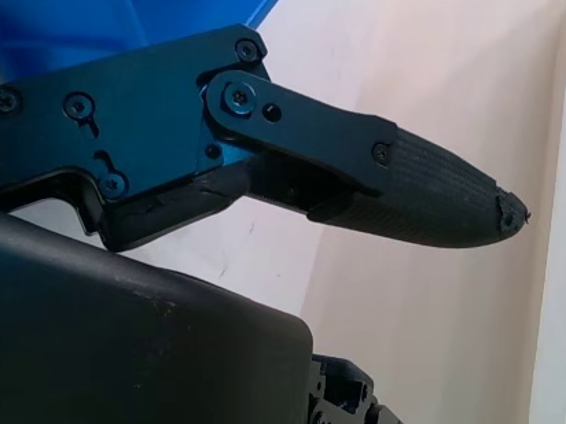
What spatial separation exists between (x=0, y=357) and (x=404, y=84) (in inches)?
27.39

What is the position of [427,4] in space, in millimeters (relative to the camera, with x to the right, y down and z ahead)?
(193, -276, 705)

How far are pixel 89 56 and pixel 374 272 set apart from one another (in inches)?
20.16

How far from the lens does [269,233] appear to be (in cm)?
48.6

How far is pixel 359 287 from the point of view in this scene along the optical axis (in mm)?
642

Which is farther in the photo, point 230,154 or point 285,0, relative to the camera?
point 285,0

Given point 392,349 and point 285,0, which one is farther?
point 392,349

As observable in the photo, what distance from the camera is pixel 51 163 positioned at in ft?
0.246

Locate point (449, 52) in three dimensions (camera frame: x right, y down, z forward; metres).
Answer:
(0.218, -0.209, 0.698)

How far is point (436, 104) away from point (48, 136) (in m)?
0.674

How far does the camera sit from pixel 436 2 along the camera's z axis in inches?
27.72

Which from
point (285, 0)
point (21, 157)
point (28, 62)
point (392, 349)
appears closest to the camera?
point (21, 157)

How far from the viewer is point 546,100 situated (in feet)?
2.218

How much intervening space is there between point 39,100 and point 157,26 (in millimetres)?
182

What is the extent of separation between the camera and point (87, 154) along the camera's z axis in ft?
0.253

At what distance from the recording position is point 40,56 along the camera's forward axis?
0.189 m

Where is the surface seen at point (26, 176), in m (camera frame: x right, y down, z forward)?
(-0.035, -0.005, 0.073)

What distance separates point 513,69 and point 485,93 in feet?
0.156

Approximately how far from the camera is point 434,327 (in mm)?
630

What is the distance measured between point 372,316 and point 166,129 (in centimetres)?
58.4

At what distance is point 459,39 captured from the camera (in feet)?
2.288

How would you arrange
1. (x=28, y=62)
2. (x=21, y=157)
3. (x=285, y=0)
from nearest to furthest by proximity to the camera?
(x=21, y=157) → (x=28, y=62) → (x=285, y=0)

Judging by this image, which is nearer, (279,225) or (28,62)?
(28,62)
